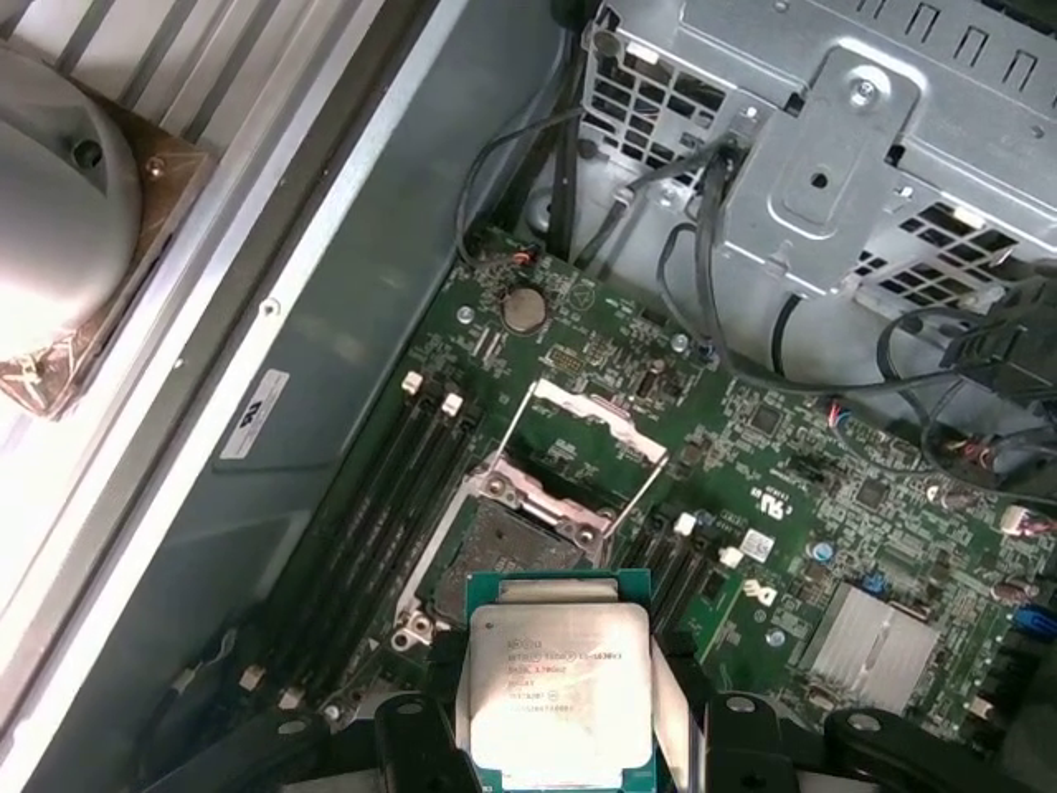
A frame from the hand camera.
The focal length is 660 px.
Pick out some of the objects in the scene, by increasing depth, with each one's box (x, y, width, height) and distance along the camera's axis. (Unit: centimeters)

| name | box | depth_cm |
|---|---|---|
| metal CPU socket | [469, 603, 183, 187] | 15.3 |
| black cable | [695, 147, 270, 248] | 24.6 |
| black cable | [656, 221, 44, 121] | 26.1 |
| black cable | [454, 107, 131, 156] | 27.8 |
| silver heatsink | [801, 583, 139, 131] | 28.4 |
| gray dome-shaped device | [0, 48, 140, 311] | 28.9 |
| black cable | [573, 145, 144, 124] | 28.9 |
| black cable | [875, 306, 106, 120] | 29.2 |
| black memory slot | [652, 552, 57, 81] | 29.3 |
| green motherboard | [322, 233, 730, 504] | 29.5 |
| black cable | [920, 383, 137, 124] | 29.5 |
| black memory slot | [618, 525, 43, 43] | 29.5 |
| black memory slot | [651, 542, 39, 78] | 29.5 |
| black memory slot | [306, 421, 166, 275] | 30.0 |
| black memory slot | [291, 410, 153, 271] | 30.1 |
| black memory slot | [264, 400, 151, 248] | 30.2 |
| black memory slot | [269, 398, 169, 279] | 30.3 |
| black cable | [770, 294, 33, 83] | 31.0 |
| black cable | [545, 35, 41, 226] | 32.0 |

